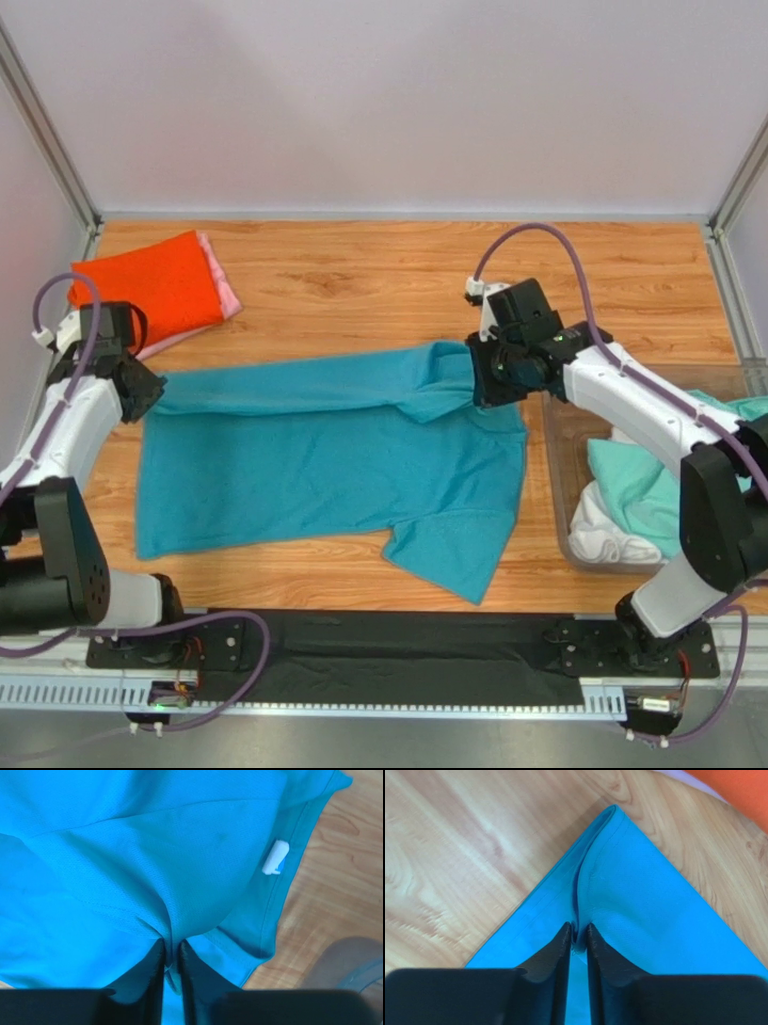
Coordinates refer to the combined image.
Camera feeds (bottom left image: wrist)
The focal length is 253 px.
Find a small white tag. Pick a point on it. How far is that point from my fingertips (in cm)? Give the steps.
Where the fingertips would meet: pixel (173, 939), depth ≈ 14.9 cm
Small white tag: pixel (275, 858), depth ≈ 18.8 cm
Ahead = object depth − fingertip depth = 18.8 − 14.9 = 3.9 cm
Right of the fingertips ≈ 7.6 cm
Down from the fingertips ≈ -5.6 cm
Straight-line distance = √(ahead² + right² + down²) = √(3.9² + 7.6² + (-5.6)²) = 10.2 cm
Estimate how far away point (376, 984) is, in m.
0.22
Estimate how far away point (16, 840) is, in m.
0.23
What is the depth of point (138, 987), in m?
0.07
